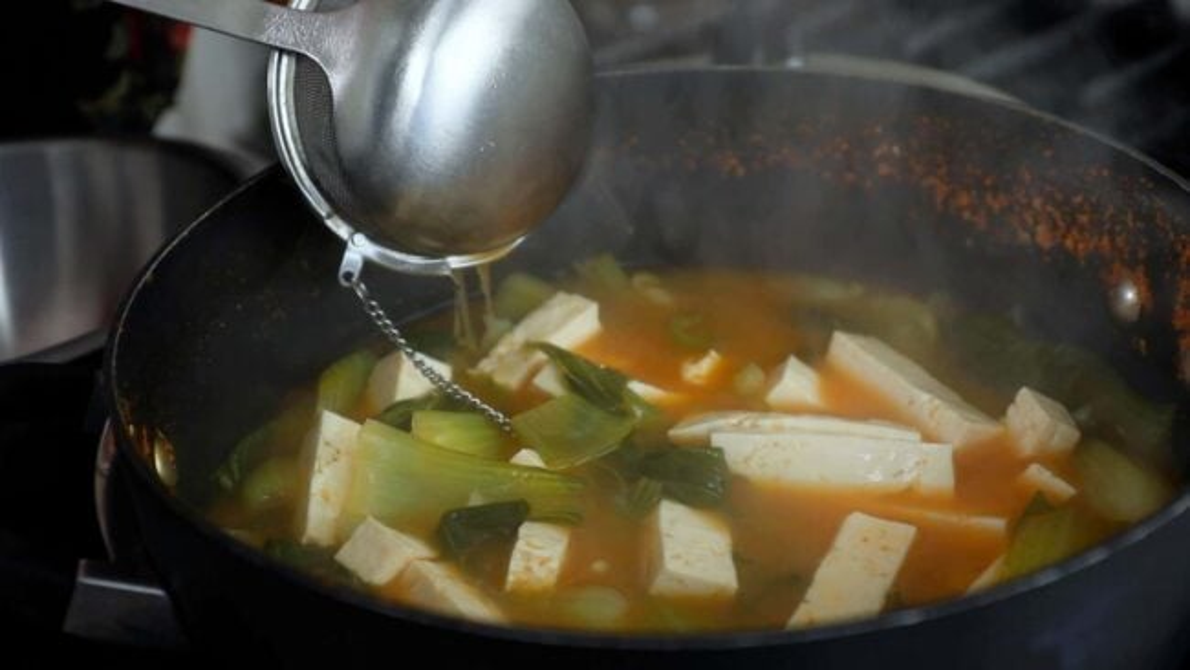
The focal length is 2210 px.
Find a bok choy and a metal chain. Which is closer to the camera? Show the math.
Bok choy: at (445, 482), depth: about 50.4 cm
Metal chain: at (420, 359), depth: about 55.4 cm
Compare the depths: 50.4 < 55.4
Closer to the camera: bok choy
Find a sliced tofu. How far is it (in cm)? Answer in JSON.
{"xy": [782, 423], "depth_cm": 52.6}
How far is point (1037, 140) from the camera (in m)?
0.557
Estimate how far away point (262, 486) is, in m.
0.534
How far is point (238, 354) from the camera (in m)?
0.558
